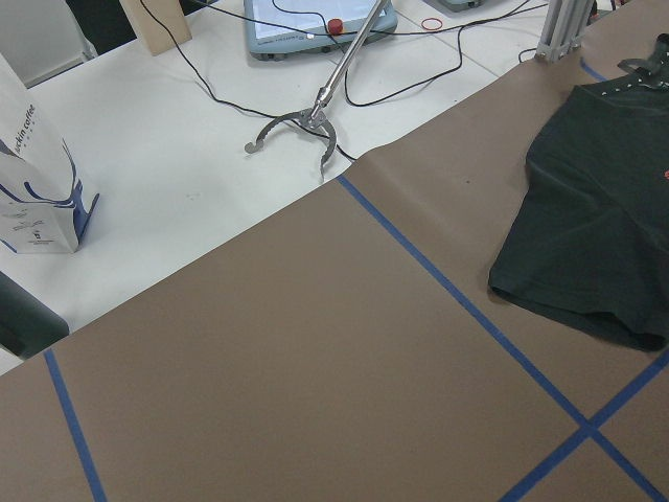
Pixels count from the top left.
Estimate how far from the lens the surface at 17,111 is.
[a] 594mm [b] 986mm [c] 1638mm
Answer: a
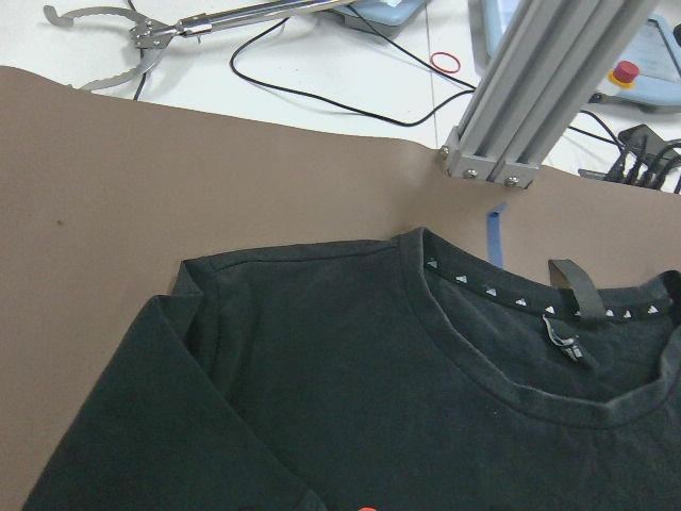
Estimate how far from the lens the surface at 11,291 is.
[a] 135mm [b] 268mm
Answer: b
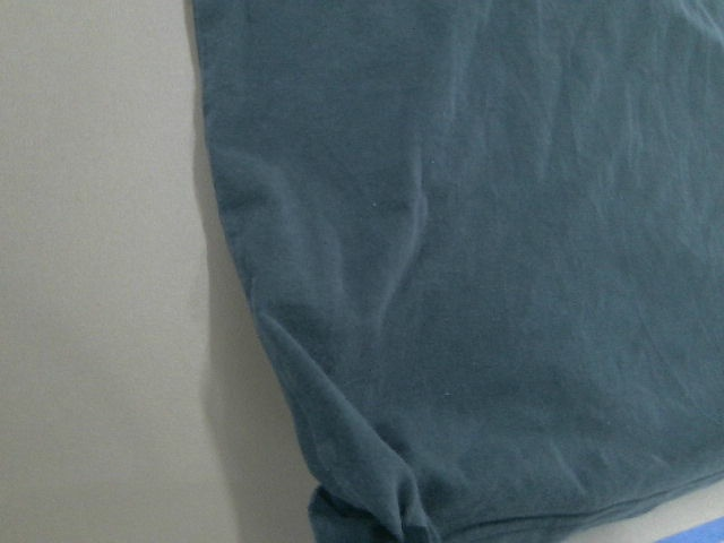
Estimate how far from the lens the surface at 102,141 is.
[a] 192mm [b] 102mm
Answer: a
